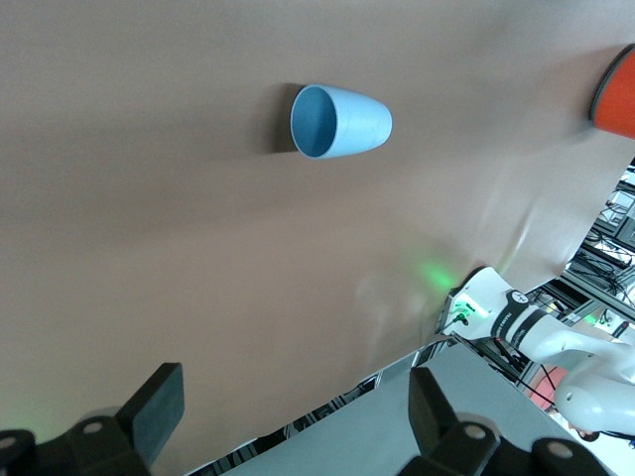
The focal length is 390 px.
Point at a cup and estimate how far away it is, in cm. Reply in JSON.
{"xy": [340, 121], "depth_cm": 38.8}
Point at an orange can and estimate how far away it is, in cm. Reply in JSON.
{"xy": [615, 94], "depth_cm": 81.5}
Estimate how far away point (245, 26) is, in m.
0.361
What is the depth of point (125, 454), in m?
0.087
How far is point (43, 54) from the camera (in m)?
0.289
